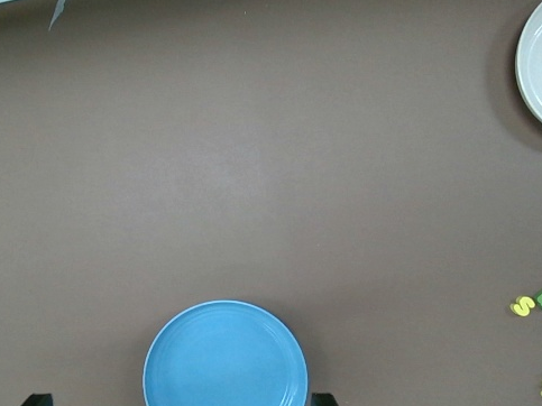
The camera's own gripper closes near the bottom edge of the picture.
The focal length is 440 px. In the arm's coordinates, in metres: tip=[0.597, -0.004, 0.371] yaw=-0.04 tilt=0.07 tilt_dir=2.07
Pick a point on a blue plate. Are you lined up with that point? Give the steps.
Blue plate: at (226, 381)
Spot straight below the gripper: (214, 278)
Gap right in the image ≈ 0.013 m
Gap up in the image ≈ -0.129 m
Image right, in the arm's axes = (cos(yaw), sin(yaw)) = (cos(-0.04), sin(-0.04)) = (0.999, -0.040)
Image up, in the arm's axes = (-sin(yaw), cos(yaw)) = (0.040, 0.999)
Move = gap right * image right + gap up * image up = 0.013 * (0.999, -0.040) + (-0.129) * (0.040, 0.999) = (0.008, -0.129) m
Goal = tip + move = (0.597, -0.004) + (0.008, -0.129) = (0.605, -0.133) m
Length of the move = sqrt(0.008^2 + (-0.129)^2) = 0.129 m
Lined up (within 0.02 m)? 0.129 >= 0.02, so no
